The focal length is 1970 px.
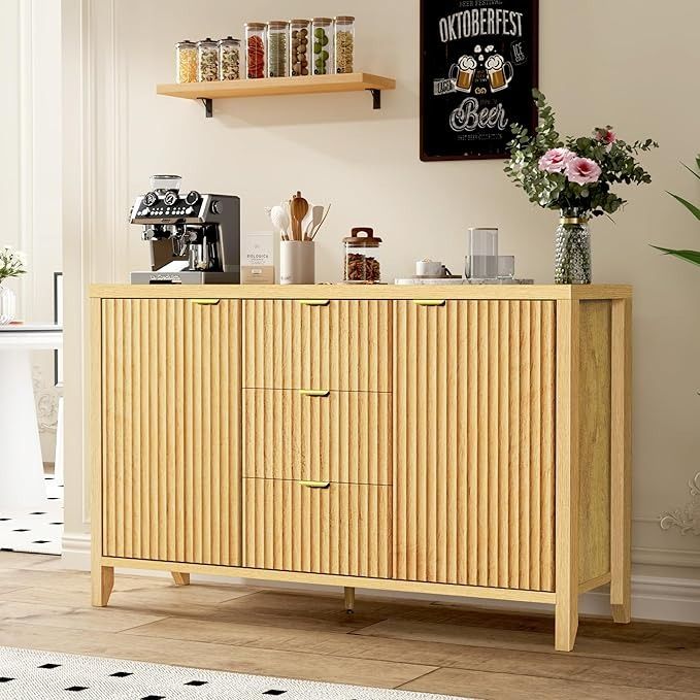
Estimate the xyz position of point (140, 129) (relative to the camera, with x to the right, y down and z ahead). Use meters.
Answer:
(-0.70, -0.74, 6.62)

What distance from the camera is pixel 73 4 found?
265 inches

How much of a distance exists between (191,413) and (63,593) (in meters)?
0.84

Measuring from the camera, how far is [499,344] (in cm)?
513

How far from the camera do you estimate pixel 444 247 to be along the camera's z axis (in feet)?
19.8

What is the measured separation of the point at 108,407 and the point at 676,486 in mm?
1690

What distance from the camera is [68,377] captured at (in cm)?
677

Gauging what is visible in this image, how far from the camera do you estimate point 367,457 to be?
5.37m

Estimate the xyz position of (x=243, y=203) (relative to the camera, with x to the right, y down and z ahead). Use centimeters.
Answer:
(-35, -48, 643)

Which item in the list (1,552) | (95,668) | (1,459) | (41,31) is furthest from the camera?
(41,31)

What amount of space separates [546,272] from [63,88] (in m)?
1.93

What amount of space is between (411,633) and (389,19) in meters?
1.91

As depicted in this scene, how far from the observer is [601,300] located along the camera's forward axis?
17.8 ft

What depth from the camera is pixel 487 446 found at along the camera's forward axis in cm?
518

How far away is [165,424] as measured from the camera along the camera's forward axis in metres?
5.78

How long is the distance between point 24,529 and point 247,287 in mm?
2607

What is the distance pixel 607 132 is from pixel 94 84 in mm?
2122

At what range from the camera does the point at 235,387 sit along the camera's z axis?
563cm

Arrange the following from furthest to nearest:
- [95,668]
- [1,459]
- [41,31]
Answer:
[41,31] > [1,459] > [95,668]

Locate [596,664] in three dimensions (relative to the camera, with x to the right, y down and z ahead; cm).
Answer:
(62, 79, 492)

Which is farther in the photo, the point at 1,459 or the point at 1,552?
the point at 1,459

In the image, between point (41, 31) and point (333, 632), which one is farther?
point (41, 31)
